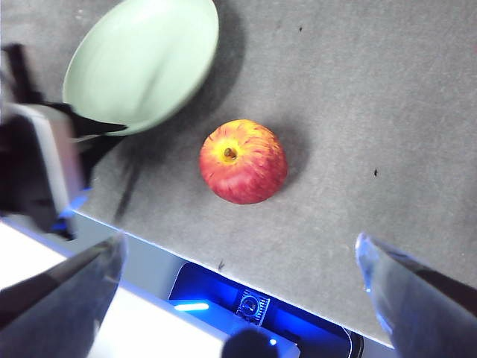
Depth check: which is nearer the camera, the plate or the apple?
apple
Does the apple have a width larger than 3 centimetres? True or false?
true
How far apart, point to point, are the apple at pixel (243, 161) and the plate at pixel (141, 64), in centimeters? Number only.
22.8
